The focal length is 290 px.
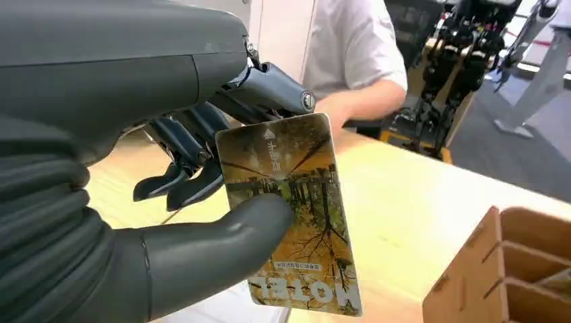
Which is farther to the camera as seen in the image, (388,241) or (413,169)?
(413,169)

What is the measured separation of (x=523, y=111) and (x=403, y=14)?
2.696 metres

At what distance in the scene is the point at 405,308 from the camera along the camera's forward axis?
28.2cm

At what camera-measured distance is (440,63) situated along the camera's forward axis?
1.743 meters

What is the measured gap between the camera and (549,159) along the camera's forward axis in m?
2.421

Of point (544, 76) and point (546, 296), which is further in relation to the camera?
point (544, 76)

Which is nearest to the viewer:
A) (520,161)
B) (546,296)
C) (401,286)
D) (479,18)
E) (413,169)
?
(546,296)

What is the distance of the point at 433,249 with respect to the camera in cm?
35.6

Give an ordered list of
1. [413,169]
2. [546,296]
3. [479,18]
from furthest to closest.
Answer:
[479,18], [413,169], [546,296]

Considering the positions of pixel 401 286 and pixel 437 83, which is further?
pixel 437 83

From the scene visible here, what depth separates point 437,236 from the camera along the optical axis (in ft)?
1.239

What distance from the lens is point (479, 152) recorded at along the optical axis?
2.333 metres

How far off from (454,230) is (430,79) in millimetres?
1692

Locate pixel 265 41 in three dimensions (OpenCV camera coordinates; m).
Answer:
(-0.032, -0.164, 0.386)

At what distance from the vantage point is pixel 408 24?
2.548 feet

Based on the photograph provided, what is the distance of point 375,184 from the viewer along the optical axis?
456 millimetres

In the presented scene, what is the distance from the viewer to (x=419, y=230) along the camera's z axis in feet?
1.253

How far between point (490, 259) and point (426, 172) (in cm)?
34.1

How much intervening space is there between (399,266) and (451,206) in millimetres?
174

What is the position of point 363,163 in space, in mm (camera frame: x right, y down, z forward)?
(129, 0, 504)

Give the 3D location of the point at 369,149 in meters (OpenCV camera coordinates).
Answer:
(0.151, -0.027, 0.549)

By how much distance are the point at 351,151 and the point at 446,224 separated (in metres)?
0.199

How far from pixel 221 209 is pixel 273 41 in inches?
9.58
